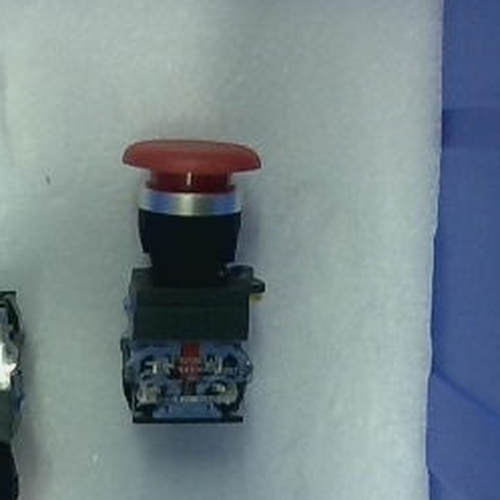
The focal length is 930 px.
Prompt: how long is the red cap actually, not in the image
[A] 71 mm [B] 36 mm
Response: [B]

